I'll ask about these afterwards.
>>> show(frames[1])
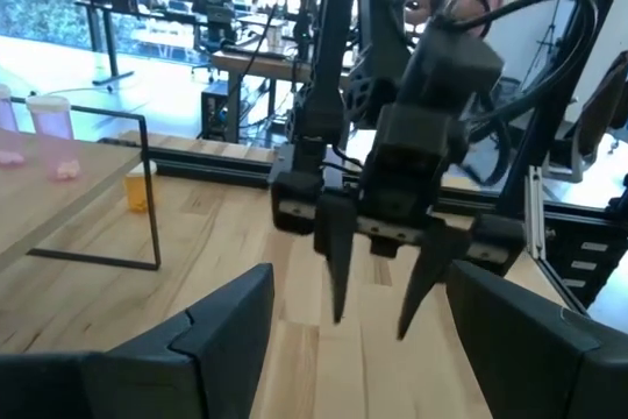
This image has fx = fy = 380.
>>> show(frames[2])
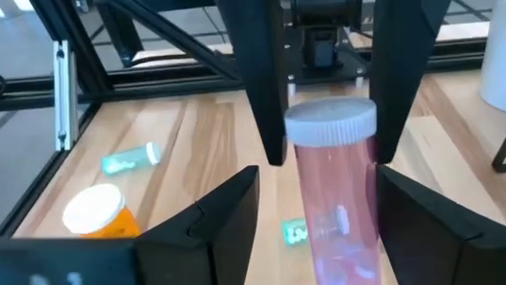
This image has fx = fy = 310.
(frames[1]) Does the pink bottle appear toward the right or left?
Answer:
left
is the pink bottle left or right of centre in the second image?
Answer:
right
